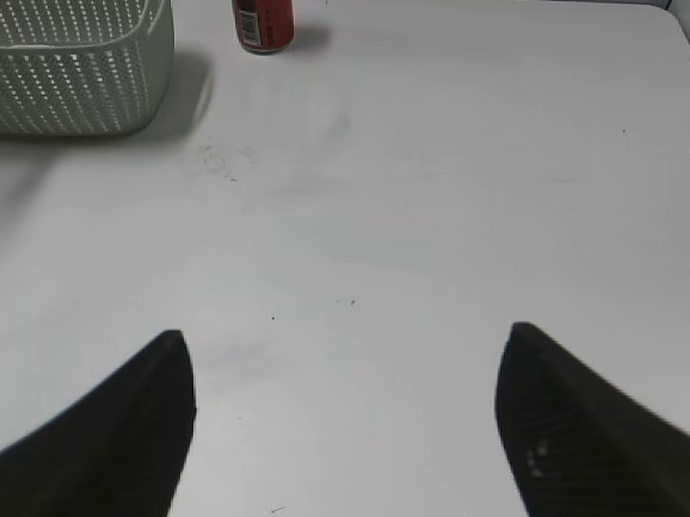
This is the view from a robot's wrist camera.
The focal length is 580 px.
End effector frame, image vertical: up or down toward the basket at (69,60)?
up
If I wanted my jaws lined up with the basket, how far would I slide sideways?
18.4 centimetres left
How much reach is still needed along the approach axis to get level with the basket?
32.6 centimetres
